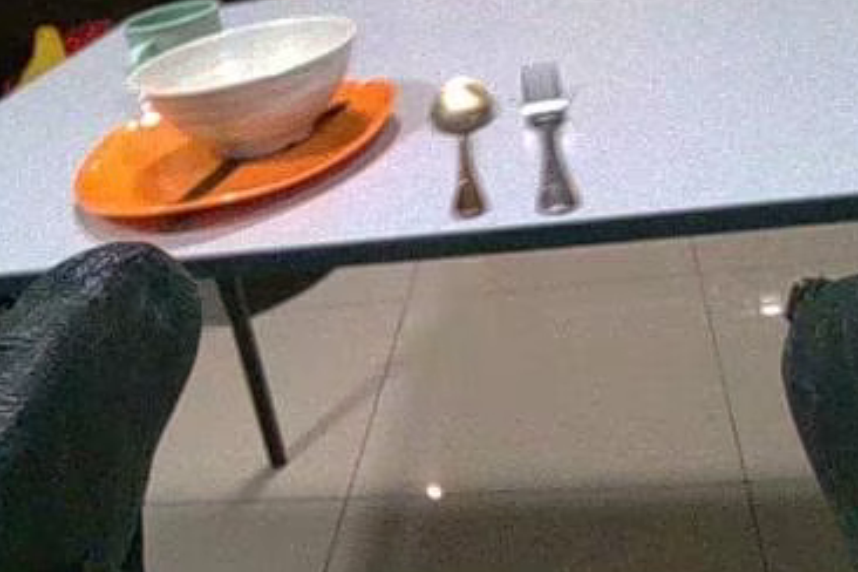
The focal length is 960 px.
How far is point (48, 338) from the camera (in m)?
0.075
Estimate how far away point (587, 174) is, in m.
0.507
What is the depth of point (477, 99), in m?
0.608
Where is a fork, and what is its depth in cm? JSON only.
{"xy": [547, 123], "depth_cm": 57.3}
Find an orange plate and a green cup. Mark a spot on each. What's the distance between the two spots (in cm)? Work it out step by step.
Orange plate: at (123, 172), depth ≈ 61.6 cm
Green cup: at (174, 29), depth ≈ 73.0 cm
Gap in the image plane ≈ 11.6 cm
Depth gap = 73.0 − 61.6 = 11.4 cm
Distance = √(gap in the image plane² + depth gap²) = √(11.6² + 11.4²) = 16.3 cm
